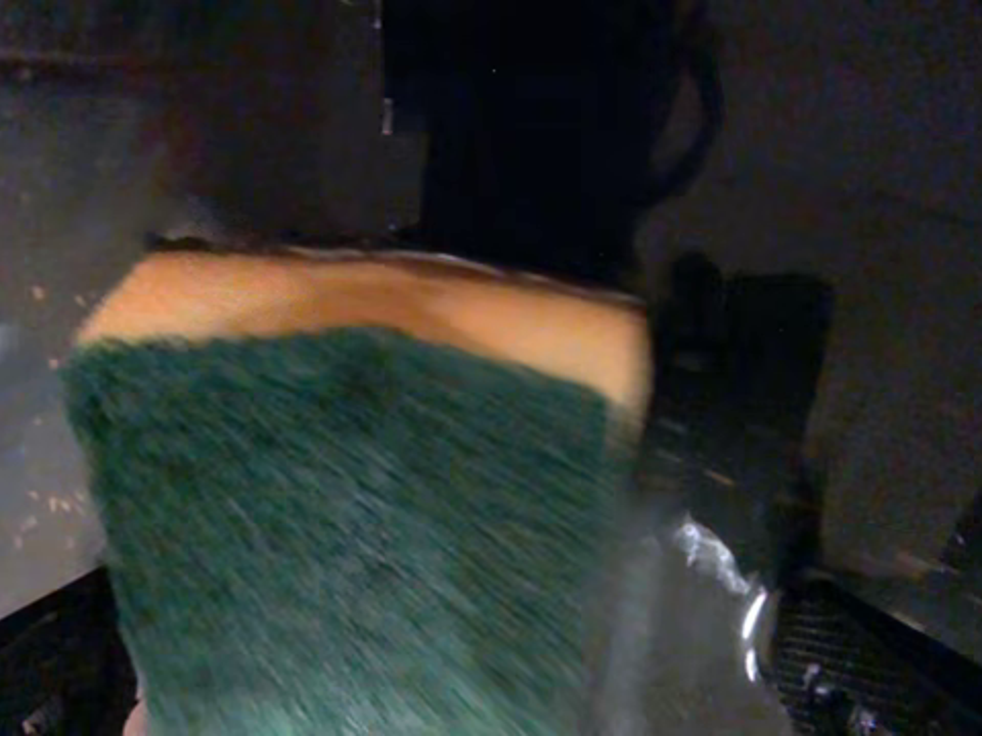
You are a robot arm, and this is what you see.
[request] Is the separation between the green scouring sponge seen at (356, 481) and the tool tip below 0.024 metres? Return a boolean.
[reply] false
